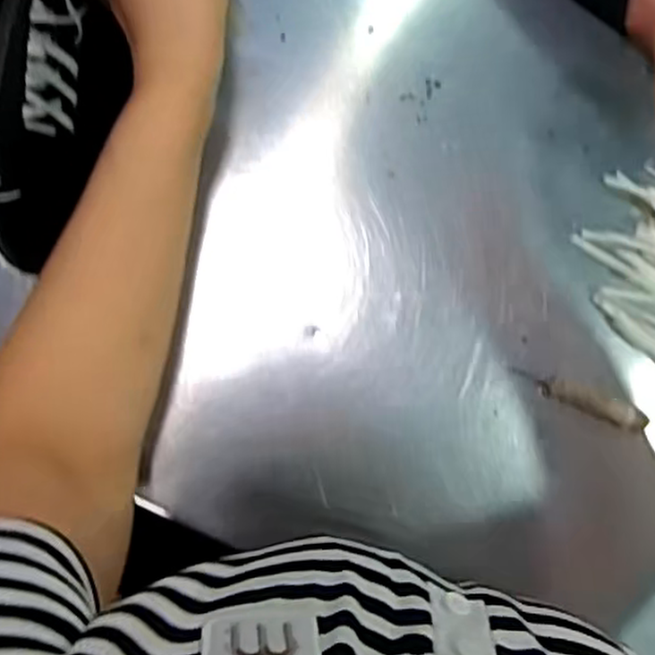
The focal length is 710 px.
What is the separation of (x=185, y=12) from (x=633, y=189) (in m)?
0.316

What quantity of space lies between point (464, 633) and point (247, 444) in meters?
0.212

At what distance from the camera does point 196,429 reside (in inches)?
18.02

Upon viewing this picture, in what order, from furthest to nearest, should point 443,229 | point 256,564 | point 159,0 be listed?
point 443,229 > point 159,0 > point 256,564

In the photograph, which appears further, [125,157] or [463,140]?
[463,140]

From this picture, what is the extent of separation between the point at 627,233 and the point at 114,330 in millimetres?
338

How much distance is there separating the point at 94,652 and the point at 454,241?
32.7 centimetres

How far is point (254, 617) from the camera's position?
0.868 feet

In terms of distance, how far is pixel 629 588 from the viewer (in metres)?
0.483

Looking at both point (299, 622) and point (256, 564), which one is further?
point (256, 564)

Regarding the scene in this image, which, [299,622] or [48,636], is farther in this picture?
[299,622]

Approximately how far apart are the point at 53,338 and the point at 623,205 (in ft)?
1.211

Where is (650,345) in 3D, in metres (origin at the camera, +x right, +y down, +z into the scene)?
(0.217, 0.012, 0.475)

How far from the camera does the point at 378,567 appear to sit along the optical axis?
0.307 meters

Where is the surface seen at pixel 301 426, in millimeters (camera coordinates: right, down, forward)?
(-17, 65, 475)

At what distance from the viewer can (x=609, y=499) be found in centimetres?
49.0

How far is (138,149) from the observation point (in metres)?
0.347

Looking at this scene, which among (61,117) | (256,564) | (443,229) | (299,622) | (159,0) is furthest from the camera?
(443,229)

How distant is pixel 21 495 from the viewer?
32.6 centimetres

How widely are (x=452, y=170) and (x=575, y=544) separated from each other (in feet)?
0.868

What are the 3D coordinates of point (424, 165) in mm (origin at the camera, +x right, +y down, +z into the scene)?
(65, -108, 467)

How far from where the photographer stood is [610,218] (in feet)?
1.559

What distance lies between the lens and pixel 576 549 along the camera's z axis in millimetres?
485
